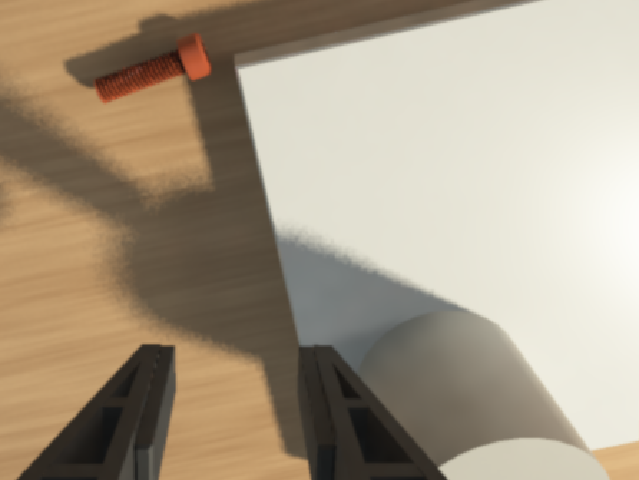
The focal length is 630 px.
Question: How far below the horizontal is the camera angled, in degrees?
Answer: 62°

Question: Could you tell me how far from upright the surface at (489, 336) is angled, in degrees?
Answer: 0°

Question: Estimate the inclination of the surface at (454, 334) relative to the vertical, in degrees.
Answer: 0°

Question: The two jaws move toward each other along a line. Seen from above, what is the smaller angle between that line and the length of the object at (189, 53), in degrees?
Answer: 21°

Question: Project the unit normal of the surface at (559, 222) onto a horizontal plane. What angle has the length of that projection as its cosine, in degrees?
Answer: 90°

